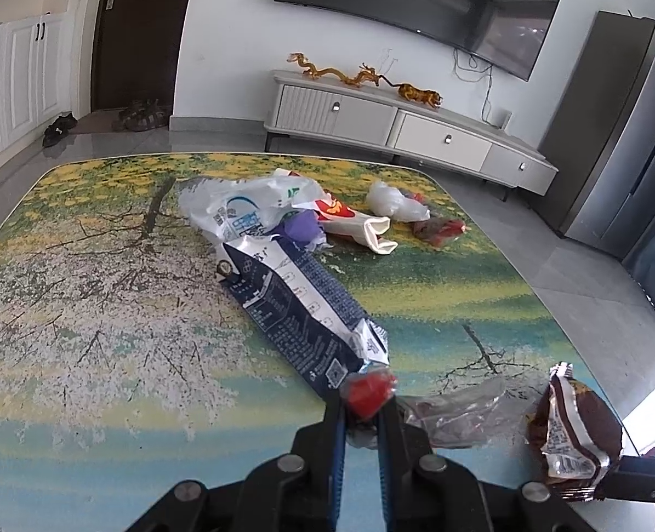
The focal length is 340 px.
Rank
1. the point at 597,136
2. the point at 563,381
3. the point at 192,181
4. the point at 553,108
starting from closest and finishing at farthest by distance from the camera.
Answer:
the point at 563,381 → the point at 192,181 → the point at 597,136 → the point at 553,108

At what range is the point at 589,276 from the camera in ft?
4.973

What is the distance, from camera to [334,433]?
8.5 centimetres

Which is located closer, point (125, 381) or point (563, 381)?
point (125, 381)

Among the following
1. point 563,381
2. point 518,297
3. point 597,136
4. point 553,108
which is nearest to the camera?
point 563,381

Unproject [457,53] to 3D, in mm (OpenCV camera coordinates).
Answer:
(720, -1306, 1615)

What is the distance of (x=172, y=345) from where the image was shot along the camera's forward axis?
0.630ft

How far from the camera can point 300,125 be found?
63.01 inches

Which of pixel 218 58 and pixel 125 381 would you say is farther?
pixel 218 58

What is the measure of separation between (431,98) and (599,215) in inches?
52.44

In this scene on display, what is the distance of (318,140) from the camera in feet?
5.522

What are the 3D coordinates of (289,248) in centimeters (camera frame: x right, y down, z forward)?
(-2.8, -1.3, 24.4)

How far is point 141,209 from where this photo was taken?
30.1 cm

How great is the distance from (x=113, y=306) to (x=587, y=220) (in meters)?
2.384

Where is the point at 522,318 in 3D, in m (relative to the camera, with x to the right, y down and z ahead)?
(0.185, 0.046, 0.280)

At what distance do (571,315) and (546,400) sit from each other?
1315 millimetres

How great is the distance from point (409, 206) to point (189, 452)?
0.960 ft

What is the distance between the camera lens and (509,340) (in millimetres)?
253

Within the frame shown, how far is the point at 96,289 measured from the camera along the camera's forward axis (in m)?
0.212

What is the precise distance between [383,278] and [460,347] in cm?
8.8

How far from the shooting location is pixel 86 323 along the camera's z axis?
18.8 centimetres

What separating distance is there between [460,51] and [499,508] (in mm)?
2187

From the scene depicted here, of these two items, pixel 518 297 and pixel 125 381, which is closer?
pixel 125 381
